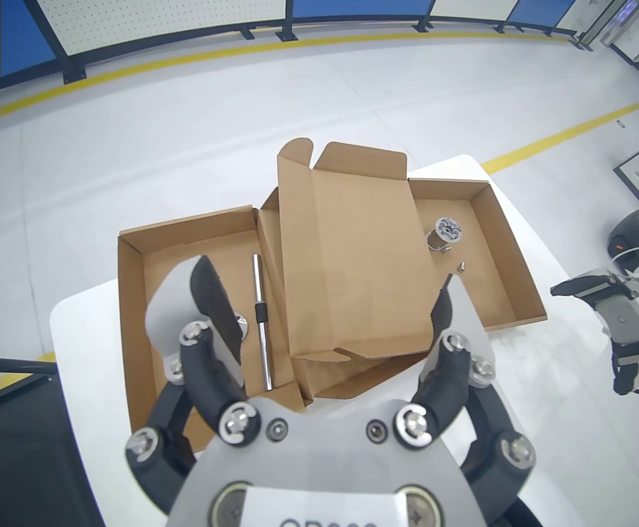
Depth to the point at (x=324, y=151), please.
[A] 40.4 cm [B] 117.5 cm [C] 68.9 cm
A
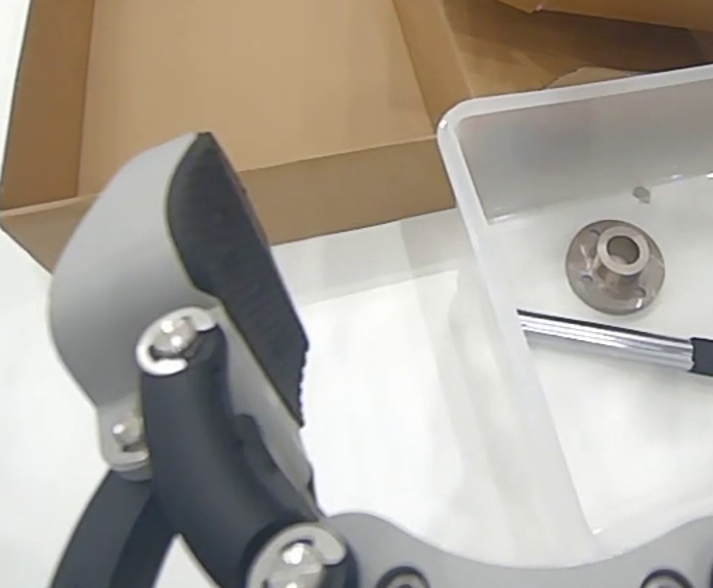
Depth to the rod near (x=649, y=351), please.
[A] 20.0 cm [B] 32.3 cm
B
